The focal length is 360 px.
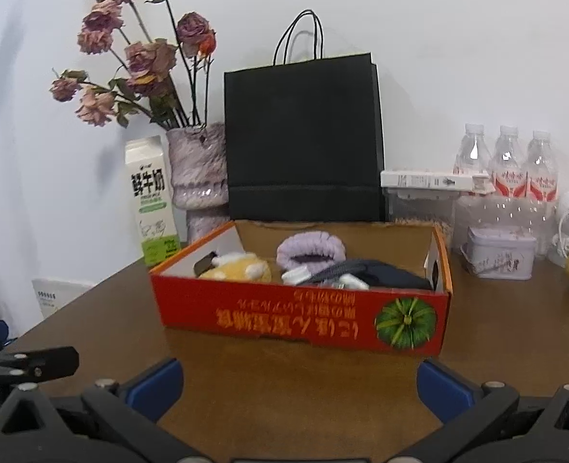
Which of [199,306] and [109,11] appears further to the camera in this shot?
[109,11]

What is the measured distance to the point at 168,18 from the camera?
669 mm

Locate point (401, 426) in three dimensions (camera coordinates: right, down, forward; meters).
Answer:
(0.089, 0.147, 0.235)

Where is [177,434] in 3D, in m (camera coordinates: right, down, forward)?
(-0.088, 0.160, 0.246)

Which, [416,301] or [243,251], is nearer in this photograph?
[416,301]

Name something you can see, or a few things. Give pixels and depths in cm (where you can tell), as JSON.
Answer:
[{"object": "yellow-and-white plush toy", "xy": [235, 269], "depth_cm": 43.2}, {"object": "tin", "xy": [501, 252], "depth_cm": 45.4}, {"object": "red cardboard box", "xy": [301, 315], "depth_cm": 34.6}, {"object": "lilac fuzzy band", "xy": [308, 254]}, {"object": "cord", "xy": [378, 274]}]

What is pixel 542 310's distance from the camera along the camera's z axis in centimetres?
36.4

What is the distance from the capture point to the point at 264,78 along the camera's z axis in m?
0.54

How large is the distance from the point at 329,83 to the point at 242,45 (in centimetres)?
25.2

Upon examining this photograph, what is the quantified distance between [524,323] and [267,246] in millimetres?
405

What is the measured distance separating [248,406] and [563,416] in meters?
0.26

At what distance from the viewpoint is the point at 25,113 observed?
0.91m

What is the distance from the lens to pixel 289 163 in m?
0.56

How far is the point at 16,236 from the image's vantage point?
1102 millimetres

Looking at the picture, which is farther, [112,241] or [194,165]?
[112,241]

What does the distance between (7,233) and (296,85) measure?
1.28 metres

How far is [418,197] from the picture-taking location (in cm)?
49.7

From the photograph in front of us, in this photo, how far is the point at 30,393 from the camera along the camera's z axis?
0.07 meters
